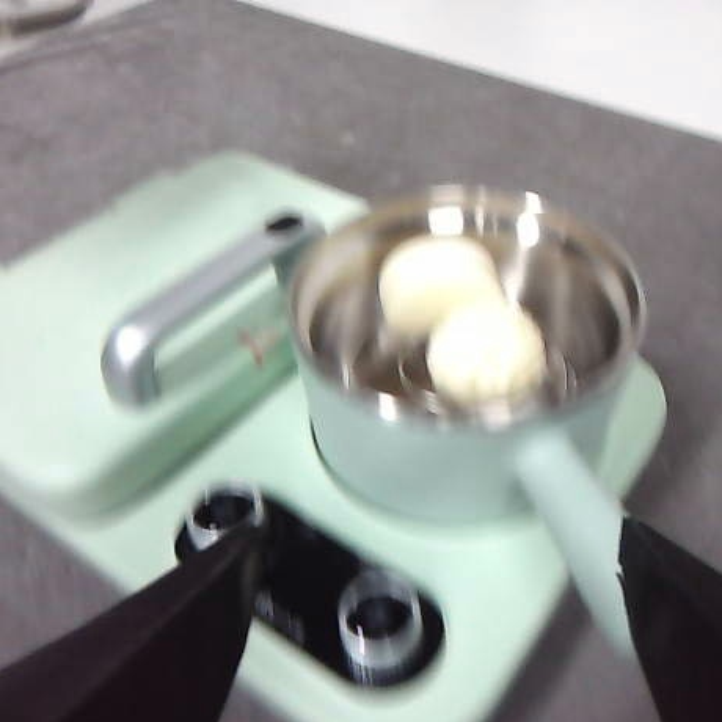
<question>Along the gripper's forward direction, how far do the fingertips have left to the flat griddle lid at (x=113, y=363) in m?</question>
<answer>0.188</answer>
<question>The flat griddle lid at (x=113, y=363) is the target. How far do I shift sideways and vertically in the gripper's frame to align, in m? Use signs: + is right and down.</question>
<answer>(-0.142, 0.036)</answer>
